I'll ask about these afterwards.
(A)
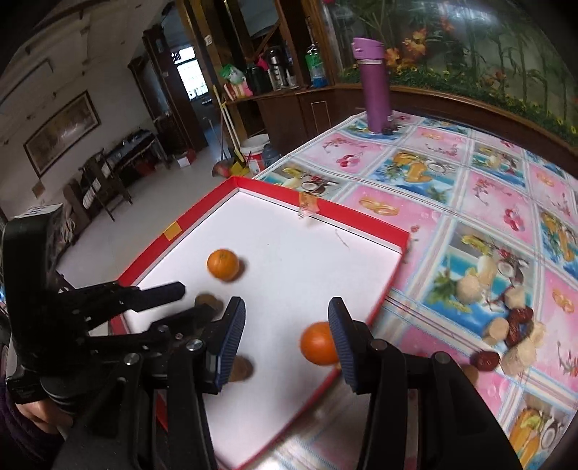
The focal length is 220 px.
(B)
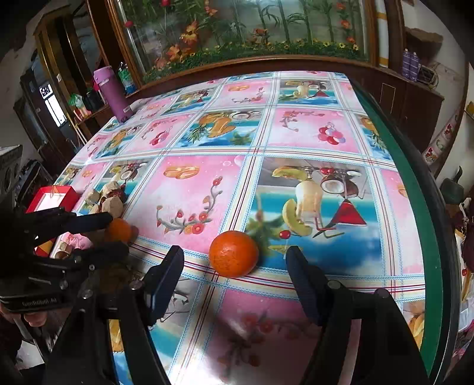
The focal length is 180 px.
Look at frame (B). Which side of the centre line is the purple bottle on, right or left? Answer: Left.
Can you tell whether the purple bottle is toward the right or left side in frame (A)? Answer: Right.
